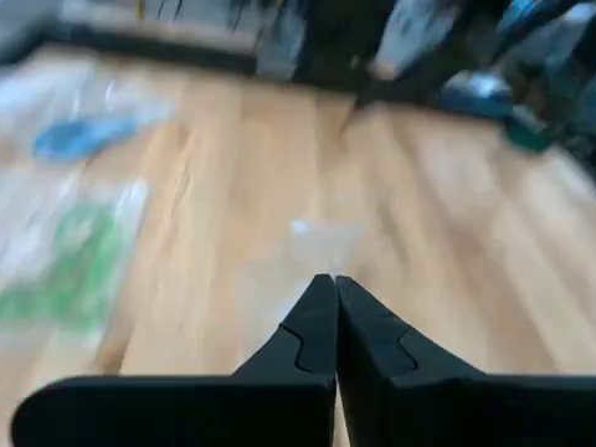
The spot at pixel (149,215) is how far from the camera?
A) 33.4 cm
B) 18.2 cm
A) 33.4 cm
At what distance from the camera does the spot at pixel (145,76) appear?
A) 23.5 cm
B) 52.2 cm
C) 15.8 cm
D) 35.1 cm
B) 52.2 cm
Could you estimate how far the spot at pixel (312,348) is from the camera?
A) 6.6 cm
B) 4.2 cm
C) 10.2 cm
A) 6.6 cm
